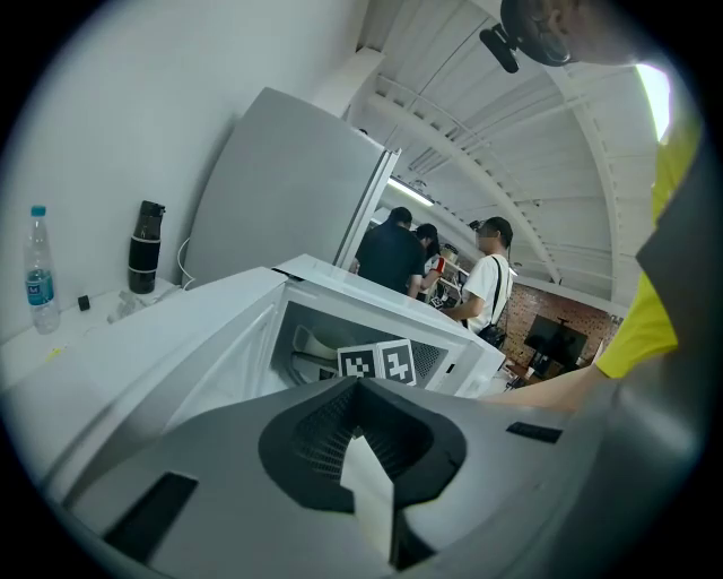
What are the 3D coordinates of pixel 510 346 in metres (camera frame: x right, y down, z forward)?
(3.286, 1.287, 3.023)

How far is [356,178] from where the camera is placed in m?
0.508

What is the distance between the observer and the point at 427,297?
1404 millimetres

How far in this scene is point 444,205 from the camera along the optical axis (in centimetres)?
295.1

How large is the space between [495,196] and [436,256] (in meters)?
1.473

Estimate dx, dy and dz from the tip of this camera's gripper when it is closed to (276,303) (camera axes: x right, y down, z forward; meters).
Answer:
(-0.095, -0.039, 0.050)

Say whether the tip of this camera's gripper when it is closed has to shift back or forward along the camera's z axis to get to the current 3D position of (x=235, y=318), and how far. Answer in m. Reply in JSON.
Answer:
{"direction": "back", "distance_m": 0.036}

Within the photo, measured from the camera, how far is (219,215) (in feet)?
1.304

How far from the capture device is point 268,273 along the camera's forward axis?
15.7 centimetres

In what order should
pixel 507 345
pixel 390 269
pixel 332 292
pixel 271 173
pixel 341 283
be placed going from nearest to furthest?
pixel 332 292 → pixel 341 283 → pixel 271 173 → pixel 390 269 → pixel 507 345

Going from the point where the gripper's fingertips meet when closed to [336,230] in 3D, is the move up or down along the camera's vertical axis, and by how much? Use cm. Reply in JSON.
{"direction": "up", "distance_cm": 24.8}

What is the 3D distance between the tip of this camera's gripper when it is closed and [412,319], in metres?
0.133

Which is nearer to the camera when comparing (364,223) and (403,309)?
(403,309)

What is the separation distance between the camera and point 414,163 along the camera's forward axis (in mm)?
2215

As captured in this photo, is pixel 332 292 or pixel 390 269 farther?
pixel 390 269

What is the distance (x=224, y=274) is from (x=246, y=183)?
287mm

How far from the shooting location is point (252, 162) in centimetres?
38.4

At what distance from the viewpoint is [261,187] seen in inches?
16.50

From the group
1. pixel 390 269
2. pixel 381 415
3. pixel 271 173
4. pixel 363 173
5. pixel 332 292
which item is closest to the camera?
pixel 381 415

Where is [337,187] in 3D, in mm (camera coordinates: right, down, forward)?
(-83, -328, 498)

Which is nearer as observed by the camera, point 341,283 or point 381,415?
point 381,415

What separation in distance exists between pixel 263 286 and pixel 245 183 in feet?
1.619

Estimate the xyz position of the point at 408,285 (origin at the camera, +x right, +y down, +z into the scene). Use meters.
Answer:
(0.306, -0.025, 1.134)

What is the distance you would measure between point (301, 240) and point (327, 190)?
17.9cm

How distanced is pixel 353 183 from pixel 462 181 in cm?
245.2

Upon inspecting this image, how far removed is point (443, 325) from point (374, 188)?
48.5 cm

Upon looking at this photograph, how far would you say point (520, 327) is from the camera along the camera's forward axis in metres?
2.976
